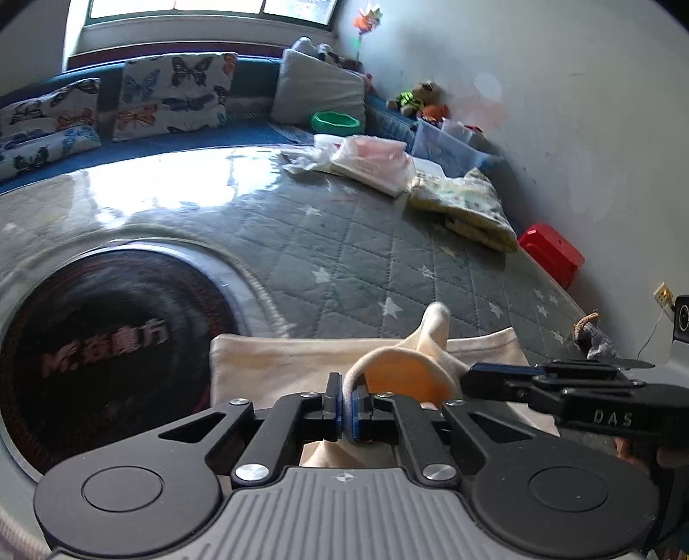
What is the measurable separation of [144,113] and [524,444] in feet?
5.708

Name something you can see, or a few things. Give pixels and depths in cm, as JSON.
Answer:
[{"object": "grey pillow", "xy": [318, 92], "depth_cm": 157.8}, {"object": "quilted grey star-print table cover", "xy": [366, 254], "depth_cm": 35.0}, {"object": "cream garment", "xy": [301, 366], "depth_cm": 22.6}, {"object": "dark round inset", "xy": [99, 344], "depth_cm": 18.9}]

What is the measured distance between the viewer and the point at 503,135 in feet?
4.591

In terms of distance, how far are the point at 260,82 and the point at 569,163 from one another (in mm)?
1702

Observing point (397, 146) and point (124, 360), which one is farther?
point (397, 146)

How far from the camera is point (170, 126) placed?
1.211m

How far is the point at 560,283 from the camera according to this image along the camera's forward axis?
1145 millimetres

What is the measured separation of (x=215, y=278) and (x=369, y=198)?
0.892 feet

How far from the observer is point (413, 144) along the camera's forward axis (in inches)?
63.15

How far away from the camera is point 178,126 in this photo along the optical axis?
1.238m

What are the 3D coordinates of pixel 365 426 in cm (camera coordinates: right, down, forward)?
(0.6, 4.1, 10.2)

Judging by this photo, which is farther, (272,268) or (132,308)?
(272,268)

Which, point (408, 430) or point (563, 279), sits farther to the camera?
point (563, 279)

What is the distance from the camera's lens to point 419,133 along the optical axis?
1504 millimetres

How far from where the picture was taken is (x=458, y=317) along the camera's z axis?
321mm

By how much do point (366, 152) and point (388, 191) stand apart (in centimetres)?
7.4

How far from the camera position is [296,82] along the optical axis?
150.1 cm

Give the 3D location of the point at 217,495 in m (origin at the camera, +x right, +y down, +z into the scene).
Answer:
(-0.024, 0.035, 0.048)
